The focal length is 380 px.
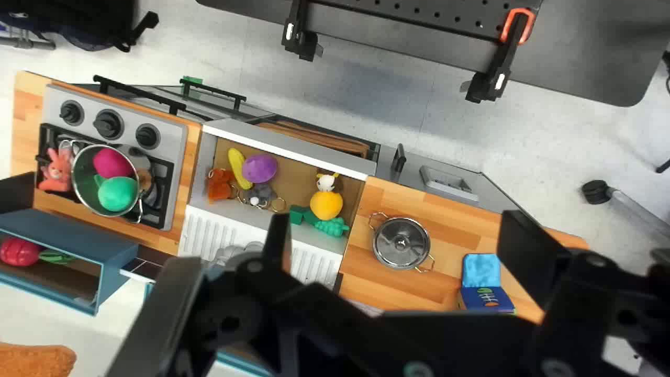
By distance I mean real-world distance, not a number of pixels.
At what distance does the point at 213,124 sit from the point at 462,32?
0.487m

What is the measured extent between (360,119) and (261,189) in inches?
20.46

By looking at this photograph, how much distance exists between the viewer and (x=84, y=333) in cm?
162.1

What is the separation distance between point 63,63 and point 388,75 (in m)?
1.121

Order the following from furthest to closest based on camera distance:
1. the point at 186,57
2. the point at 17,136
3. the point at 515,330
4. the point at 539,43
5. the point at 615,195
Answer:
the point at 186,57 > the point at 615,195 > the point at 17,136 > the point at 539,43 > the point at 515,330

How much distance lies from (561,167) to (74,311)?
1.900 meters

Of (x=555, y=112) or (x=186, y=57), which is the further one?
(x=186, y=57)

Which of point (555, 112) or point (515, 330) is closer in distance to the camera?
point (515, 330)

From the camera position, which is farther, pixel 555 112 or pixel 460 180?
pixel 555 112

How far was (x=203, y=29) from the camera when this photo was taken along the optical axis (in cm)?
122.5

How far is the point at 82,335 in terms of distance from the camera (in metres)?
1.627

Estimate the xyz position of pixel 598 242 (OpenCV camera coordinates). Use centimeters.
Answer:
(81.1, 16.6, 118.2)

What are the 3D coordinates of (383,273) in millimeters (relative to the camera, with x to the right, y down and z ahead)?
(92, 158, 716)

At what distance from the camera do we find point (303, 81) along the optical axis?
120.1 centimetres

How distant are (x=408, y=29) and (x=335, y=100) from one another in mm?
705

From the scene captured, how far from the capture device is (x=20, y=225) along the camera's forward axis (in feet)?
2.247

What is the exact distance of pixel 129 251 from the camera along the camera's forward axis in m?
0.729

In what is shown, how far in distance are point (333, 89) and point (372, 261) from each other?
0.656m

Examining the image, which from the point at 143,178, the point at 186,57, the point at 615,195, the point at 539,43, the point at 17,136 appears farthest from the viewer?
the point at 186,57

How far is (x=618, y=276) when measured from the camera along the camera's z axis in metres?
0.103

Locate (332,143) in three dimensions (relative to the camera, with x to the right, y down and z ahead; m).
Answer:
(-0.004, -0.112, 0.950)

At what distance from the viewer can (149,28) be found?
125.4 centimetres

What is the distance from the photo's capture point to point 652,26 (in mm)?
490
